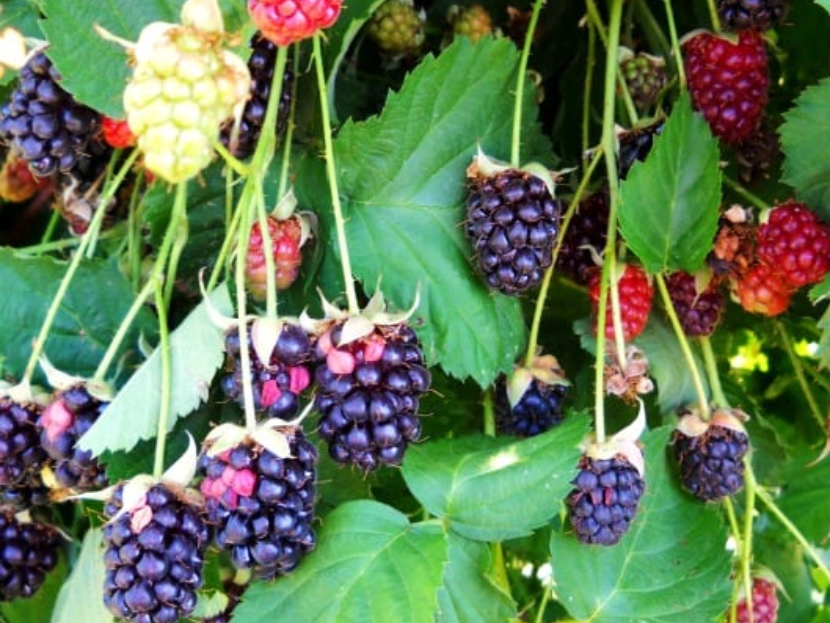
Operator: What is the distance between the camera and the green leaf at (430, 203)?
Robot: 353 mm
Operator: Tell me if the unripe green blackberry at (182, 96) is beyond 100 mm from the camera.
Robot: Yes
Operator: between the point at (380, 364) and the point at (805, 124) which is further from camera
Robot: The point at (805, 124)
